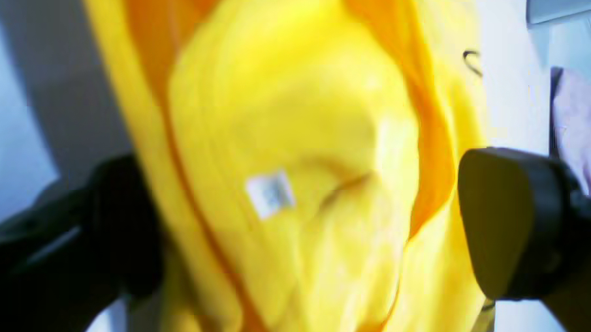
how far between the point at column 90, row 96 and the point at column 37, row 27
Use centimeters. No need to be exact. 2 cm
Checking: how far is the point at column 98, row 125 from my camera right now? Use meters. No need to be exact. 0.10 m
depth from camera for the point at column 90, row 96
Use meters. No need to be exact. 0.10 m
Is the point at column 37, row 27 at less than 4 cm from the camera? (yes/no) no
